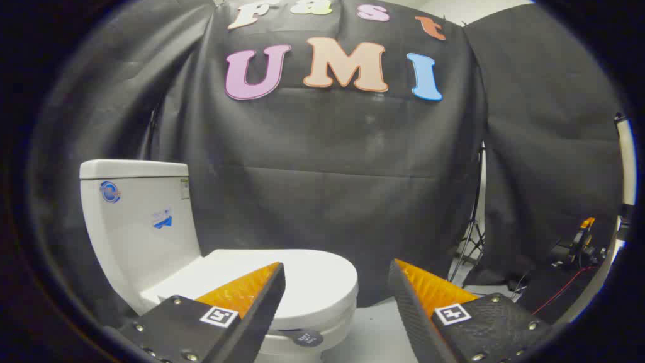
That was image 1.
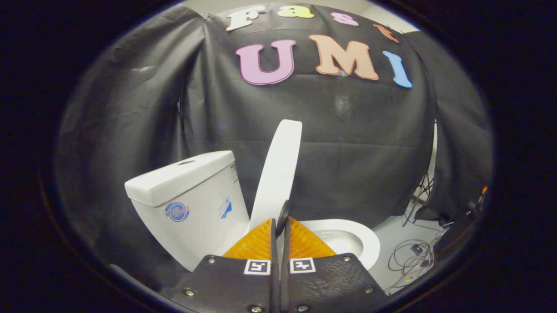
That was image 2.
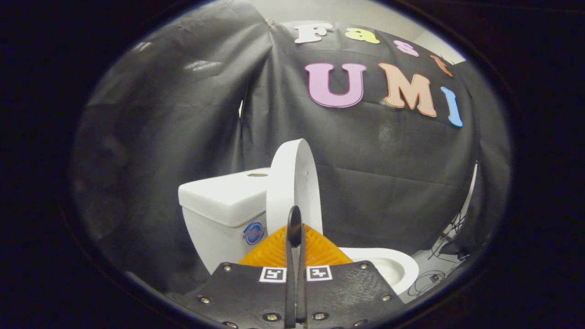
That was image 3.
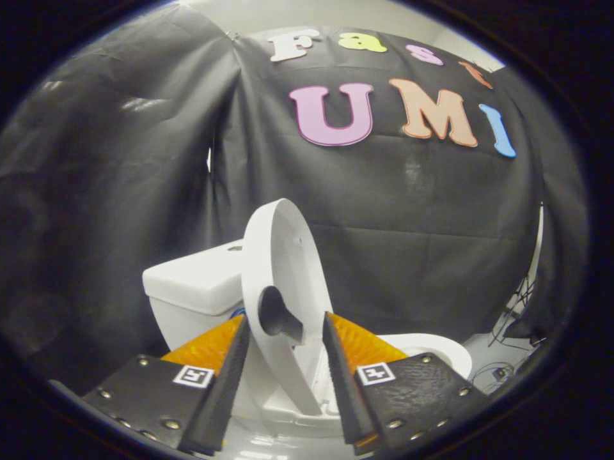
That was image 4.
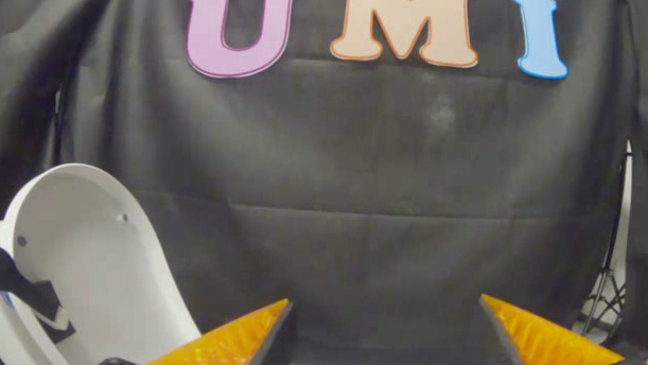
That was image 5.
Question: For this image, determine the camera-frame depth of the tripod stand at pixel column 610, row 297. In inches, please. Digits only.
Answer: 36.2

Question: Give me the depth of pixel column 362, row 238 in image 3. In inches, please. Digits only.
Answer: 27.5

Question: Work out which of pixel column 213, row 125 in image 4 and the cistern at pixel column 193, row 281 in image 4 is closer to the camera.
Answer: cistern at pixel column 193, row 281 in image 4

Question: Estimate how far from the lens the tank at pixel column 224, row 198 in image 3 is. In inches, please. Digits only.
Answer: 6.2

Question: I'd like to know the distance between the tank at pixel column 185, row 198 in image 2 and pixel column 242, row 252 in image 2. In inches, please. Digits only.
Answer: 8.5

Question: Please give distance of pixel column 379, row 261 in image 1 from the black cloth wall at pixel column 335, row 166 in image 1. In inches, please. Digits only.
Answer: 19.6

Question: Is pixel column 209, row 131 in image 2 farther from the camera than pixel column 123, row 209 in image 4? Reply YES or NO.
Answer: YES

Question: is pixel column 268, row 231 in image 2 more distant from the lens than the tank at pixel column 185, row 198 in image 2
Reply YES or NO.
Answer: NO

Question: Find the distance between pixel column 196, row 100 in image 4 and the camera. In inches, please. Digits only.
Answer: 19.3

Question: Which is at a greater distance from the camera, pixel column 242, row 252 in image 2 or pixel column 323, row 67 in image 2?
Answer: pixel column 323, row 67 in image 2

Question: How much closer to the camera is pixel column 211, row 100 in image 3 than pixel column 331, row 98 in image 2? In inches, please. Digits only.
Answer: 8.4

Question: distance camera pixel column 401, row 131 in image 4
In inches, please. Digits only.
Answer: 25.1

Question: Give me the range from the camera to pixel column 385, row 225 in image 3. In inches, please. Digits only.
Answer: 25.7

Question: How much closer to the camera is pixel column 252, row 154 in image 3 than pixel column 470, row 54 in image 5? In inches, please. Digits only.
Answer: 4.0

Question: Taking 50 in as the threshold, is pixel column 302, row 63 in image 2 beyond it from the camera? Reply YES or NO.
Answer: NO

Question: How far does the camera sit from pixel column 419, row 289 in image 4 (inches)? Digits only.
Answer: 27.3

